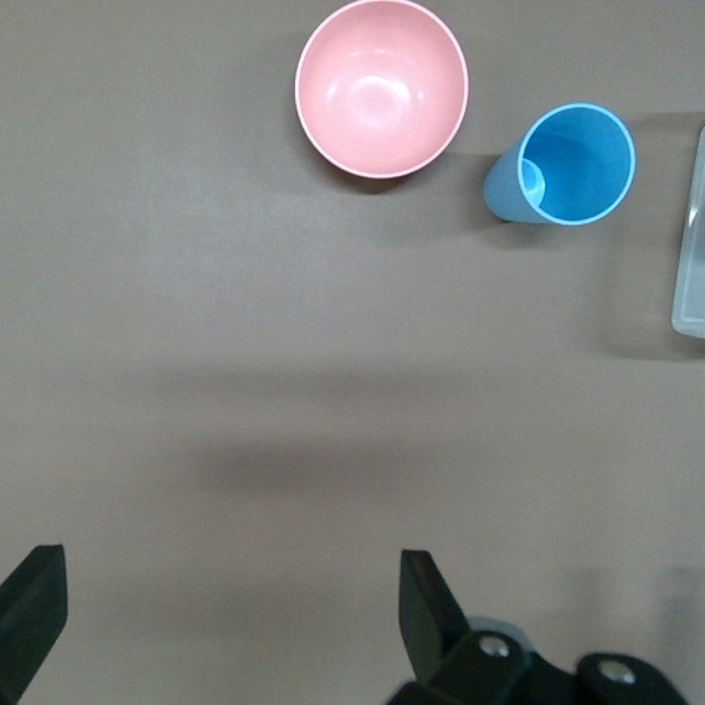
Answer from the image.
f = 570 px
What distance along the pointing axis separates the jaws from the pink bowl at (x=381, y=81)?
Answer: 0.337 meters from the fingertips.
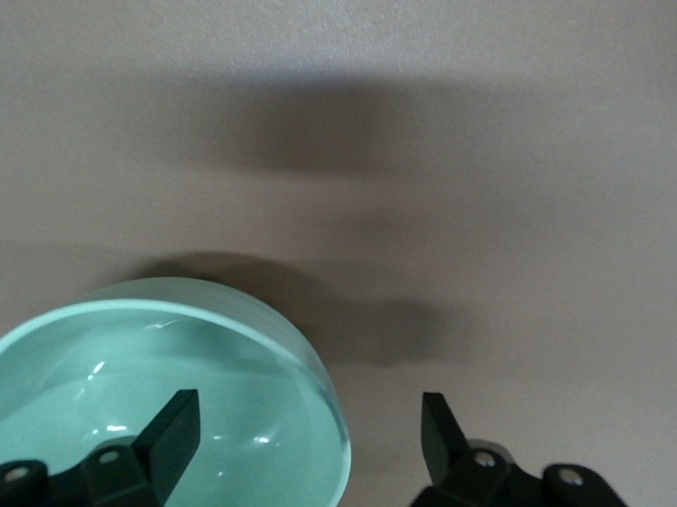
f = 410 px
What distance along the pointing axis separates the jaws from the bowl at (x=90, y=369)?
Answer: 0.010 meters from the fingertips.
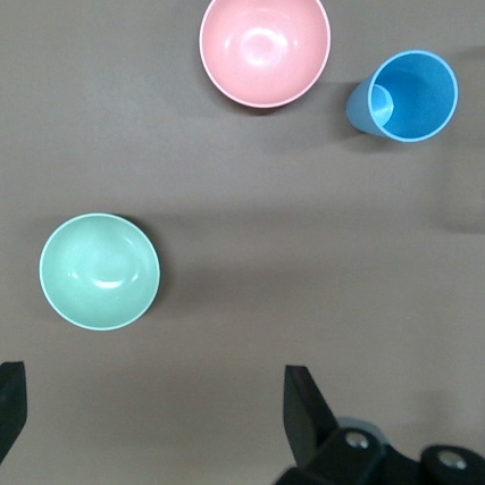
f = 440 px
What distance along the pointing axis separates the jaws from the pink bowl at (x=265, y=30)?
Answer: 0.344 meters from the fingertips.
